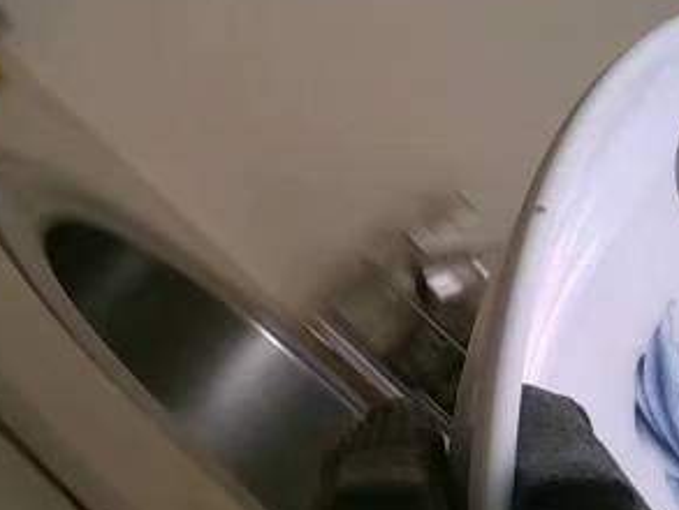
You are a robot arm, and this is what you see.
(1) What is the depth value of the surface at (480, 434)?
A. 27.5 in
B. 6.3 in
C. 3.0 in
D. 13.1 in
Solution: C
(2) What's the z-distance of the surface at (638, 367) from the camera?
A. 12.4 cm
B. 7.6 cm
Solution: A
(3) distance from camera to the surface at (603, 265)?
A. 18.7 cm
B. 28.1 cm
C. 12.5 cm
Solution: C
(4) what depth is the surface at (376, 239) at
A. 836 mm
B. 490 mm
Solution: A
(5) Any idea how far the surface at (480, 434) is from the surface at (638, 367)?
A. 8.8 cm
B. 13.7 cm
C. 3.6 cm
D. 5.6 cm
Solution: D
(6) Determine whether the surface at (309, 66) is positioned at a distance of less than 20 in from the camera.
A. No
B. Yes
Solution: A
